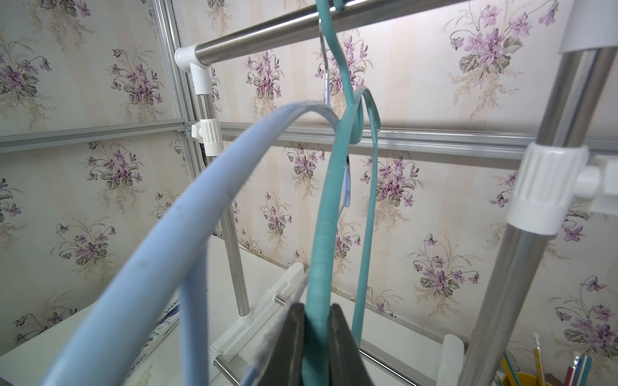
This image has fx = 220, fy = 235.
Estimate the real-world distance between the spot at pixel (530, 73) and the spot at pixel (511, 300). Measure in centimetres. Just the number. 30.6
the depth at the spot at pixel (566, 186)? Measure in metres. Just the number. 0.126
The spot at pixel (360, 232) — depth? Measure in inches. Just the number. 20.3
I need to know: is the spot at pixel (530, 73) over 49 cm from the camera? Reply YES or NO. NO.
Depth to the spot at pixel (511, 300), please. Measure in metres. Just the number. 0.159
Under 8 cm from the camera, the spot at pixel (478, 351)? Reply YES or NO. NO.
